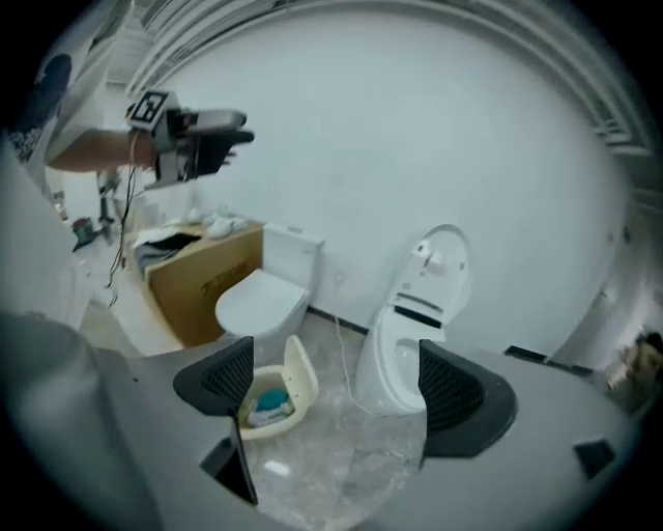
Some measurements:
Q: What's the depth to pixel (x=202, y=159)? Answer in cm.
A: Somewhere near 18.7 centimeters.
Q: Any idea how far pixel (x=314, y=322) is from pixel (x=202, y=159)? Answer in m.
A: Approximately 1.178 meters.
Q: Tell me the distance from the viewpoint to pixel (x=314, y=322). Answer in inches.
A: It's roughly 46.5 inches from the lens.
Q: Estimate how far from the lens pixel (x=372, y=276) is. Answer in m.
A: Roughly 0.965 meters.
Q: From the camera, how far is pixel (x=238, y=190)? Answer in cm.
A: I'd say 102.8 centimeters.
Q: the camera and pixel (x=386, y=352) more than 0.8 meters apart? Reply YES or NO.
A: NO.
